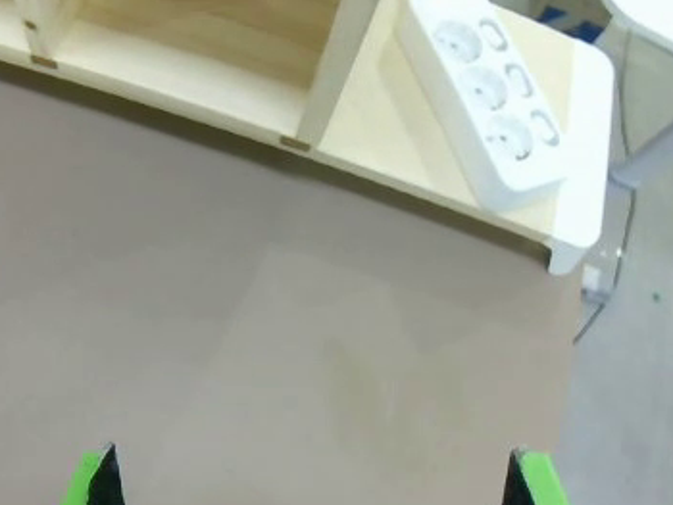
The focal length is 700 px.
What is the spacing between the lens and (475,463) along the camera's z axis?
49.6cm

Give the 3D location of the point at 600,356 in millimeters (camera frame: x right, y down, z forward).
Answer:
(631, 241, 1571)

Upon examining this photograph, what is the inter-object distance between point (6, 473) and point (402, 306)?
0.311 meters

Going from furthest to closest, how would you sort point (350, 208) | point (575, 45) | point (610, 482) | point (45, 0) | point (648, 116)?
point (648, 116) > point (610, 482) > point (575, 45) > point (350, 208) > point (45, 0)

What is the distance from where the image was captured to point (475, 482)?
1.613 feet

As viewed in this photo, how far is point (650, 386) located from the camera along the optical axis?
1.578 m

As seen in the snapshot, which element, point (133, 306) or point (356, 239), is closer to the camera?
point (133, 306)

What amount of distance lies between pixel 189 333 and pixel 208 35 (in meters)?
0.214

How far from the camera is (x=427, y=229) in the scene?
1.796 feet

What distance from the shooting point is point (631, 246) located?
5.548 ft

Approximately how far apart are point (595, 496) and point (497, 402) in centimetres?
114.3

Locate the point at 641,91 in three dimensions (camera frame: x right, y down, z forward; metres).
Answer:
(0.910, -0.481, 1.912)

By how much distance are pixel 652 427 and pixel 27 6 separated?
1.610m

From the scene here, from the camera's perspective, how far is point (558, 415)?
1.719ft

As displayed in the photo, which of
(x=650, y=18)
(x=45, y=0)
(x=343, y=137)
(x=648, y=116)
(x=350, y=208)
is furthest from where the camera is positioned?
(x=648, y=116)

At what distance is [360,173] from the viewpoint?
0.505 meters

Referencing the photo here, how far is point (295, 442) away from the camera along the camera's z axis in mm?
474

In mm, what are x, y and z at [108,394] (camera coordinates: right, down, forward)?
(-156, 98, 456)

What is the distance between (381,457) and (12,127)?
1.237 feet

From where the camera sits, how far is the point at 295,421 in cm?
47.9

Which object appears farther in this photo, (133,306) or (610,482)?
(610,482)

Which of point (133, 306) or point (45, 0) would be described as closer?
point (45, 0)

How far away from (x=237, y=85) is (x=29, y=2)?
15.3 cm
